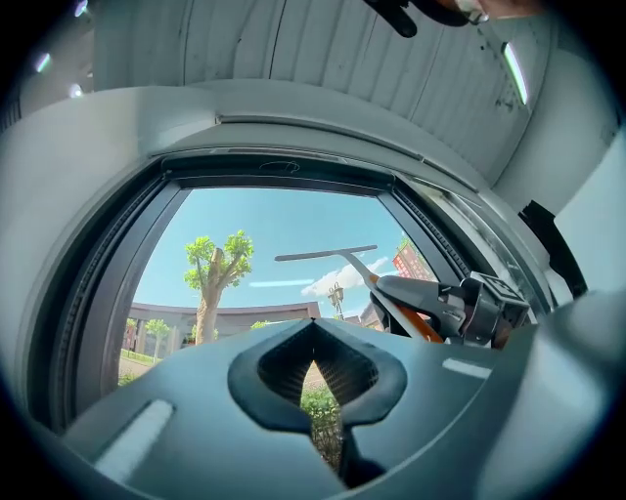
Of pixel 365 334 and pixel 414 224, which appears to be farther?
pixel 414 224

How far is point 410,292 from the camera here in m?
0.138

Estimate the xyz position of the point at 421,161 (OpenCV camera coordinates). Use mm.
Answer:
(1033, -817, 1116)

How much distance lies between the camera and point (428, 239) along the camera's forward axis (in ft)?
1.182

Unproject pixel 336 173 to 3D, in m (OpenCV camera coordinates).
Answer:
(0.075, -0.231, 0.434)

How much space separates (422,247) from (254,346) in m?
0.475

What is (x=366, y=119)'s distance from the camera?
35.60 inches

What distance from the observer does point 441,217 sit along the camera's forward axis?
356mm

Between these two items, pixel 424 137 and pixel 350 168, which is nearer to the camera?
pixel 350 168

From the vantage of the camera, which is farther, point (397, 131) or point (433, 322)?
point (397, 131)

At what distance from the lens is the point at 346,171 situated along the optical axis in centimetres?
44.4

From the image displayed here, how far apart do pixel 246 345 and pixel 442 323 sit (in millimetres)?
166

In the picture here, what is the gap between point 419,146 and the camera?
1094mm

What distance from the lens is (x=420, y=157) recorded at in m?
1.107

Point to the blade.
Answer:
[327, 254]

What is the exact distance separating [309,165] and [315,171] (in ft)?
0.080

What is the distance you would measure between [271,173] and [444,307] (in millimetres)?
447

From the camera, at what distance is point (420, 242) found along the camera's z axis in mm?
386
